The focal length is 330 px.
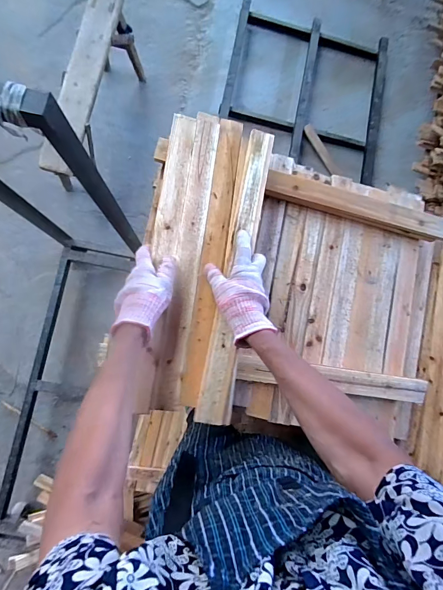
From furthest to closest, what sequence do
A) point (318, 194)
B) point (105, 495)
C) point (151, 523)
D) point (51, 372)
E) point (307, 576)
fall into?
point (51, 372) → point (318, 194) → point (151, 523) → point (105, 495) → point (307, 576)

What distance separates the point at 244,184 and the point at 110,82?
196.8cm

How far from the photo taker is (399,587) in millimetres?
240

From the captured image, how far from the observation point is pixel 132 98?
2018 millimetres

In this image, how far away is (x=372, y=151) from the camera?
2.02 metres

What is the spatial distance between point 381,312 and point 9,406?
1951mm

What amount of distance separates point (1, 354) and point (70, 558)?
75.99 inches

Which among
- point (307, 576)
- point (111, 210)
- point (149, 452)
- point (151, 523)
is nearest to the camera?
point (307, 576)

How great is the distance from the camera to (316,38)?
2.08 m

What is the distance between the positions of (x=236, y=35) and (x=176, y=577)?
8.574ft

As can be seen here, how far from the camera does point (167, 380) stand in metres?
0.51

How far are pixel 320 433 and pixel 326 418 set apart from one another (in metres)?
0.02

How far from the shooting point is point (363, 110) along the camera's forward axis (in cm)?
205.5

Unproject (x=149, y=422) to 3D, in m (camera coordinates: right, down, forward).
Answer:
(-0.287, 0.511, 1.314)

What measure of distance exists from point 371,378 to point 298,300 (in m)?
0.20

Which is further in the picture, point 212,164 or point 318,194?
point 318,194

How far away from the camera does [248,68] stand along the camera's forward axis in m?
2.07

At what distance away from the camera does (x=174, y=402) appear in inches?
20.14

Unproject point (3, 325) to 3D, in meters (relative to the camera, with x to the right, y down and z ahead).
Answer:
(-1.223, 0.169, 1.834)

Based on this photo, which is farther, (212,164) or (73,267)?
(73,267)

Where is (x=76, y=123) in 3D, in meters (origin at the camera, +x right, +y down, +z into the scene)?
(-0.661, -0.782, 1.482)

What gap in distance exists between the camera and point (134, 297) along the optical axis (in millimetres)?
451

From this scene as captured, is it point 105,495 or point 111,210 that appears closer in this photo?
point 105,495
